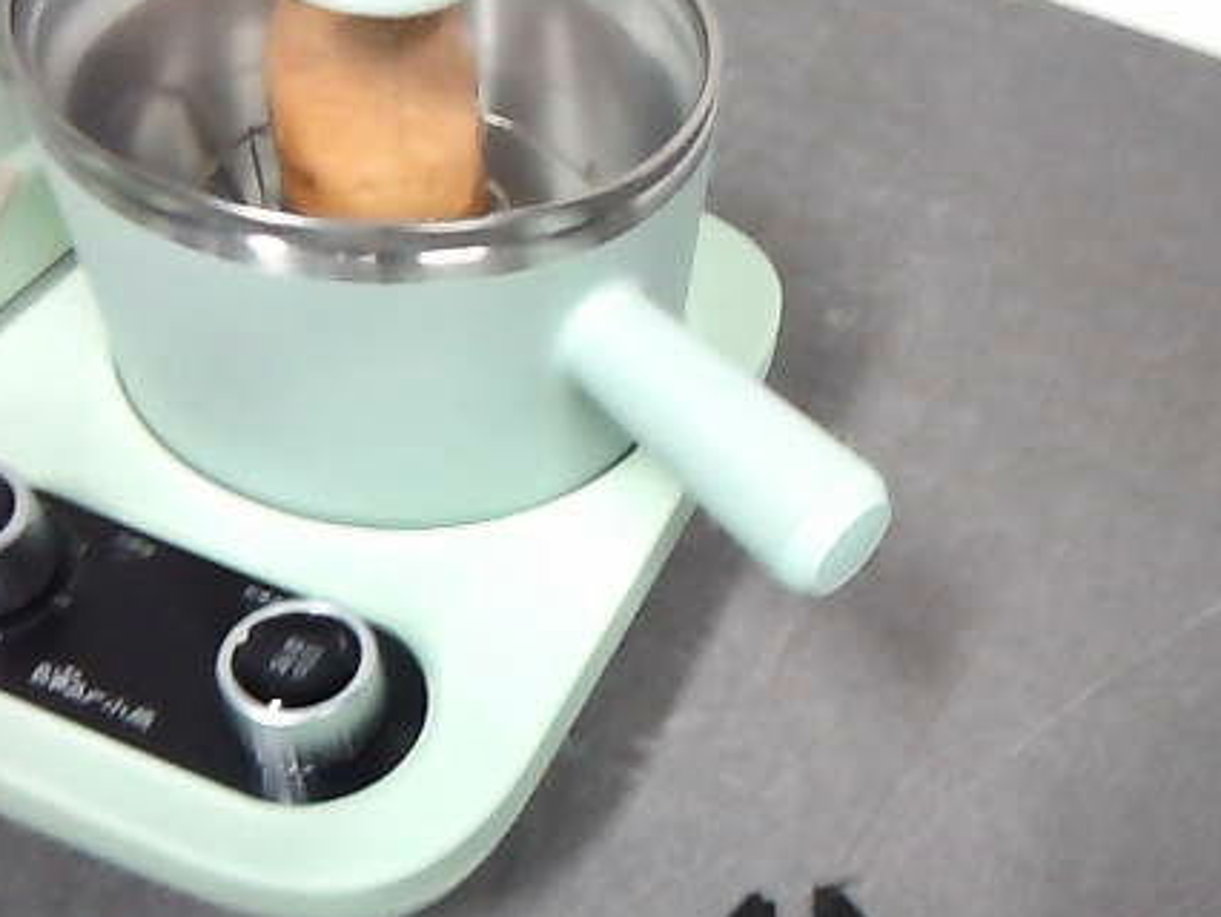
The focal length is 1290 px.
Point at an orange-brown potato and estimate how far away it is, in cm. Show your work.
Pixel: (371, 113)
Edges: (270, 108), (477, 108)
Apparent size = 477 - 270 = 207 px
True size ≈ 4.7 cm
Distance = focal length × true size / apparent size = 1290 × 4.7 / 207 = 29.3 cm
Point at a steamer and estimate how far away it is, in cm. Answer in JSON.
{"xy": [396, 345], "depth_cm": 28.2}
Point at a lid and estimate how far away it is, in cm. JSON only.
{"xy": [580, 30], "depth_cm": 33.2}
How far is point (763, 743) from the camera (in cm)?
37.5
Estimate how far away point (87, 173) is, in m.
0.27
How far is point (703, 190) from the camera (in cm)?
32.0
